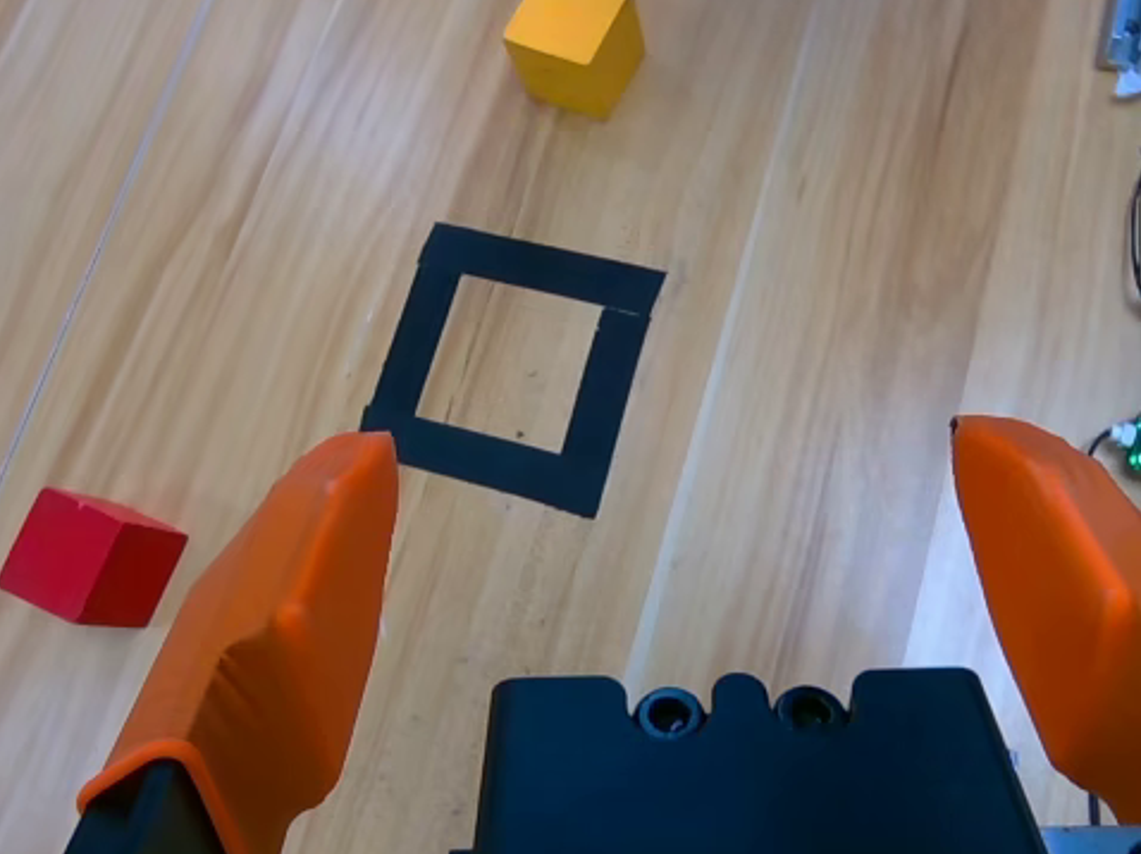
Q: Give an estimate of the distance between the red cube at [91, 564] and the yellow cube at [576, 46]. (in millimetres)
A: Just about 264 millimetres.
